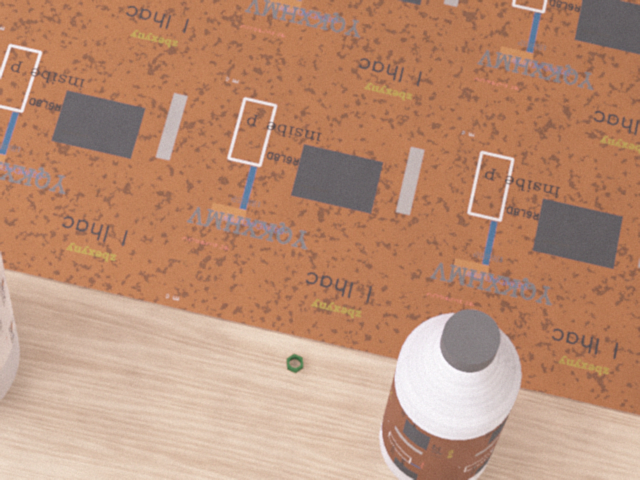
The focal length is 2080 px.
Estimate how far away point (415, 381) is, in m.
1.094
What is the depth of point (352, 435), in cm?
121.3
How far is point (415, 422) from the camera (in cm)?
111.2
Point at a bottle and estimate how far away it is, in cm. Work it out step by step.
Location: (449, 398)
Edges: (392, 382), (509, 413)
Size in the image = √((509 − 392)² + (413 − 382)²) = 121 px
Real size ≈ 6.6 cm
Depth = focal length × real size / size in the image = 2080 × 6.6 / 121 = 113.5 cm
